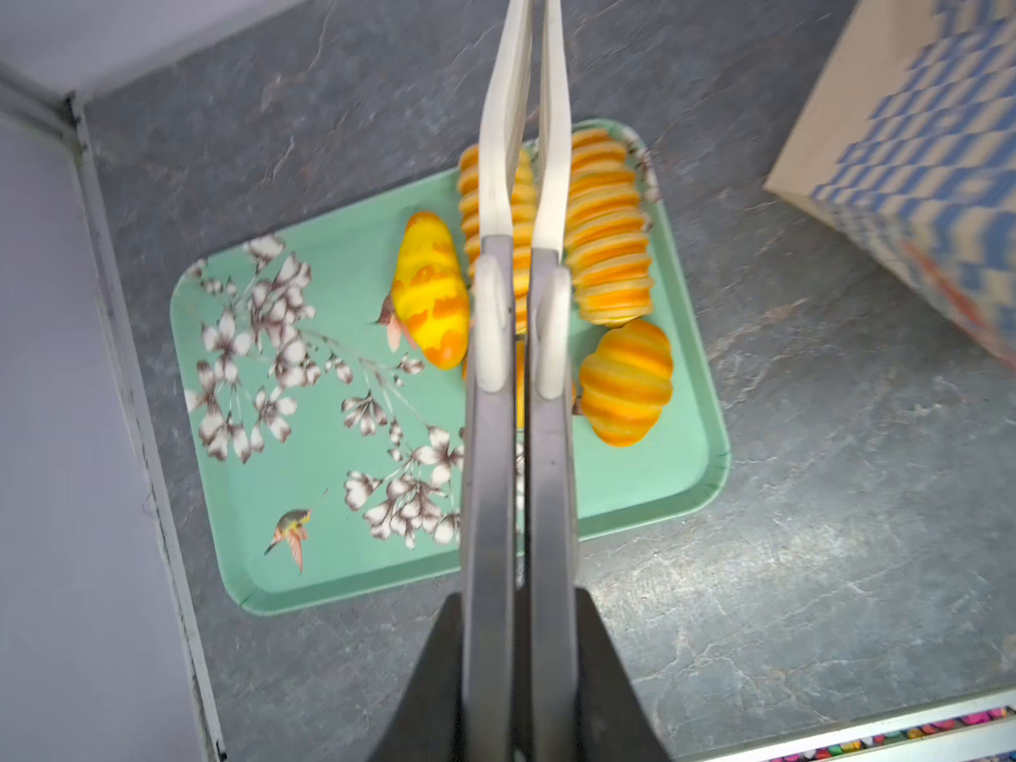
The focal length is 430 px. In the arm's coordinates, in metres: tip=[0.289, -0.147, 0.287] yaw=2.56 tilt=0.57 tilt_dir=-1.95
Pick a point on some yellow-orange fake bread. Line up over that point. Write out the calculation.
Yellow-orange fake bread: at (629, 366)
Where the gripper would land: (504, 623)
Error right in the picture: about 0.063 m
Error up in the picture: about 0.076 m
Picture right, in the arm's axes = (cos(yaw), sin(yaw)) = (cos(2.56), sin(2.56)) = (-0.836, 0.549)
Picture up, in the arm's axes = (-sin(yaw), cos(yaw)) = (-0.549, -0.836)
Move = error right * picture right + error up * picture up = 0.063 * (-0.836, 0.549) + 0.076 * (-0.549, -0.836) = (-0.094, -0.029) m
Target = tip + move = (0.289, -0.147) + (-0.094, -0.029) = (0.195, -0.176) m
Length of the move = sqrt((-0.094)^2 + (-0.029)^2) = 0.098 m
Lined up already (within 0.02 m)? 0.098 >= 0.02, so no
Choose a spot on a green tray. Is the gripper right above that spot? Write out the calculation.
Green tray: at (646, 482)
Where the gripper would land: (504, 623)
Error right in the picture: about 0.083 m
Error up in the picture: about -0.008 m (measured parallel to the ground, though from here the point appears above the landing spot)
Picture right, in the arm's axes = (cos(yaw), sin(yaw)) = (cos(2.56), sin(2.56)) = (-0.836, 0.549)
Picture up, in the arm's axes = (-sin(yaw), cos(yaw)) = (-0.549, -0.836)
Move = error right * picture right + error up * picture up = 0.083 * (-0.836, 0.549) + (-0.008) * (-0.549, -0.836) = (-0.065, 0.052) m
Target = tip + move = (0.289, -0.147) + (-0.065, 0.052) = (0.224, -0.095) m
Length of the move = sqrt((-0.065)^2 + 0.052^2) = 0.083 m
Lined up (within 0.02 m)? 0.083 >= 0.02, so no
